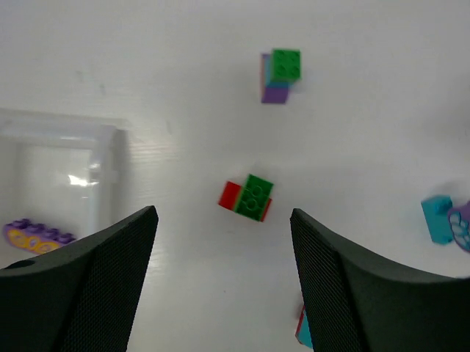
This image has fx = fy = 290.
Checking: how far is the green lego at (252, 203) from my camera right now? approx. 332mm
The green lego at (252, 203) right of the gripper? yes
